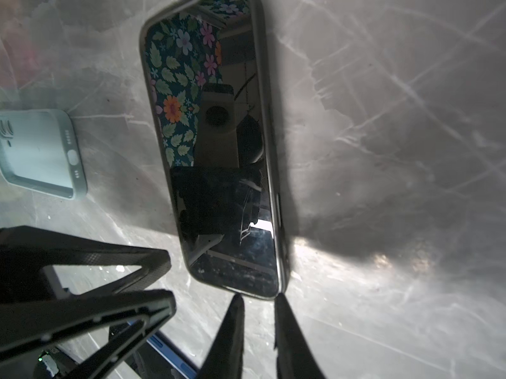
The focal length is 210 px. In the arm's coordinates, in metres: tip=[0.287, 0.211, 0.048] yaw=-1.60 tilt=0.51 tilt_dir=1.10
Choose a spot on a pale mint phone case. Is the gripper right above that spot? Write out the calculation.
Pale mint phone case: at (34, 151)
Spot straight below the gripper: (276, 268)
Error right in the image ≈ -0.260 m
Error up in the image ≈ 0.048 m
Image right, in the arm's axes = (cos(yaw), sin(yaw)) = (cos(-1.60), sin(-1.60)) = (-0.029, -1.000)
Image up, in the arm's axes = (-sin(yaw), cos(yaw)) = (1.000, -0.029)
Move = error right · image right + error up · image up = -0.260 · (-0.029, -1.000) + 0.048 · (1.000, -0.029) = (0.056, 0.259) m
Goal = tip + move = (0.287, 0.211) + (0.056, 0.259) = (0.343, 0.470) m
Length of the move = √(0.056² + 0.259²) = 0.265 m
Lined up (within 0.02 m)? 0.265 ≥ 0.02, so no
